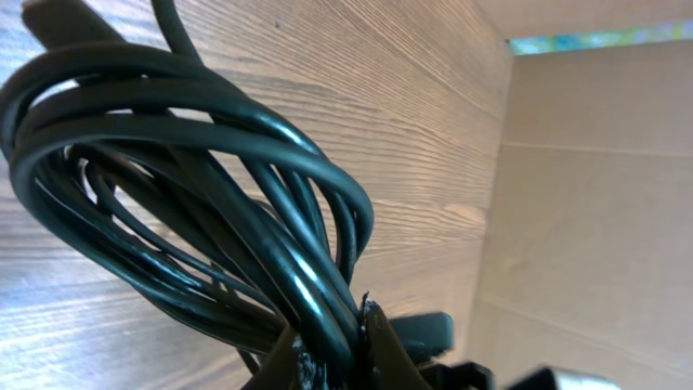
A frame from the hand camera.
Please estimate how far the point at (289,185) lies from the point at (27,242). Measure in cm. 23.0
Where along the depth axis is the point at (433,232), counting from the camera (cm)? 64.5
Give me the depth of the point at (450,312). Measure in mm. 768
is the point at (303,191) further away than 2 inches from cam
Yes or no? Yes.
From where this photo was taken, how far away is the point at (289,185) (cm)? 8.4
